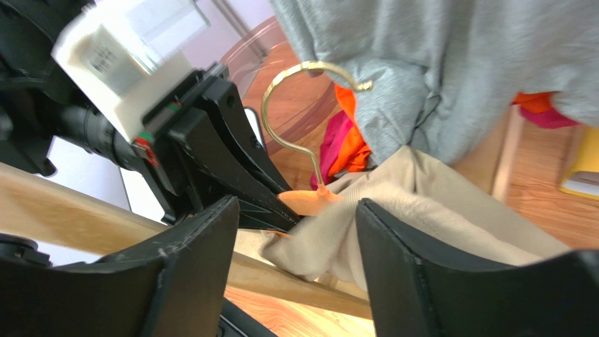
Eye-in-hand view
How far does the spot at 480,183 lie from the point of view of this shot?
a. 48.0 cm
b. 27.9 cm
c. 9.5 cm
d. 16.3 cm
a. 48.0 cm
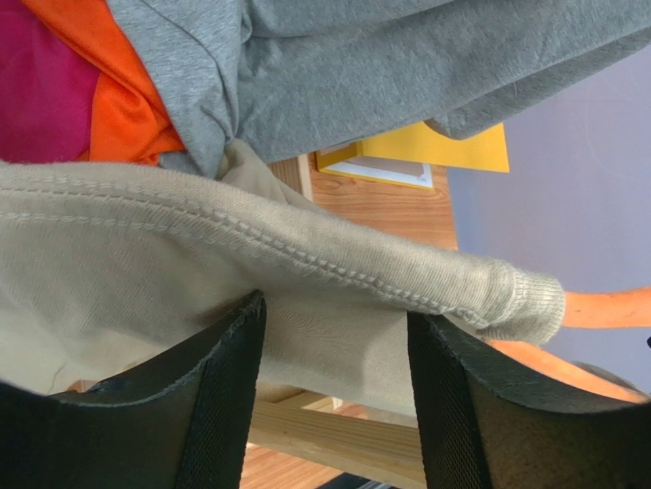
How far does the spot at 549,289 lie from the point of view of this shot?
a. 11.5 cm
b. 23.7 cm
a. 11.5 cm
